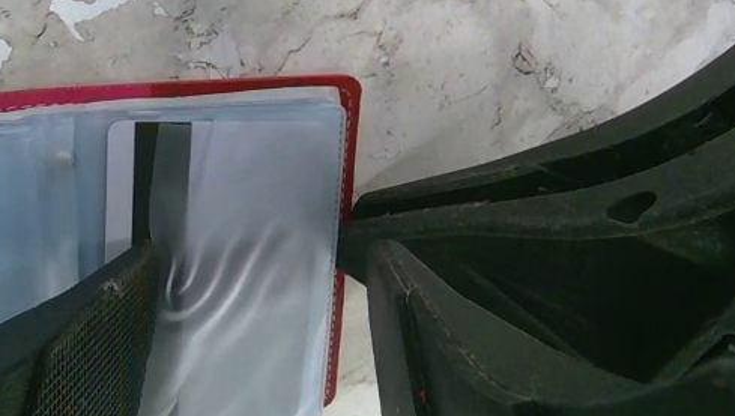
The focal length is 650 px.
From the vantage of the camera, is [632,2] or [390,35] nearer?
[390,35]

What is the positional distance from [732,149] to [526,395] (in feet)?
0.273

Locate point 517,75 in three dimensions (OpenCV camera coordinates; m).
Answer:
(0.049, -0.044, 0.222)

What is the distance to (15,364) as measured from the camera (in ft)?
0.243

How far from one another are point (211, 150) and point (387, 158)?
0.065 m

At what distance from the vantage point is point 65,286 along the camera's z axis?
13.6cm

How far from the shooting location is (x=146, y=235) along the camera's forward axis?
0.144 m

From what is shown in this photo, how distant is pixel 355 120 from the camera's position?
0.603ft

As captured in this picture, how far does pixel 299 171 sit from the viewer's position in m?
0.162

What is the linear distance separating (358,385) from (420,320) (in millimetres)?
132

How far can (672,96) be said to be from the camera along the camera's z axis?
15.5 cm

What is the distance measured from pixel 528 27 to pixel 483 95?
28 millimetres

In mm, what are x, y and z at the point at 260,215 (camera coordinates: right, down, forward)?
(-27, 2, 159)

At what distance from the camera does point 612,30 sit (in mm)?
248

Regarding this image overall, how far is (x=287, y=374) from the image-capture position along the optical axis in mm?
183

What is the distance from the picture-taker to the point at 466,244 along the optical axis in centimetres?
15.7

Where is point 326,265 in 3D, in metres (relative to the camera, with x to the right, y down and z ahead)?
(-0.011, 0.015, 0.178)

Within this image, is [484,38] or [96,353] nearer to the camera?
[96,353]

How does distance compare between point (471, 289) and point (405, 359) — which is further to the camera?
point (471, 289)

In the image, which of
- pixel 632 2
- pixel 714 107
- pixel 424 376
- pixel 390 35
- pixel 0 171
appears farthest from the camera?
pixel 632 2

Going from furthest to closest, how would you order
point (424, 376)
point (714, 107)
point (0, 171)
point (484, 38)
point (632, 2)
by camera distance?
point (632, 2) → point (484, 38) → point (714, 107) → point (0, 171) → point (424, 376)

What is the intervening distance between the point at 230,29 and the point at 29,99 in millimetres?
49

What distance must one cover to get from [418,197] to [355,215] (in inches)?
0.83
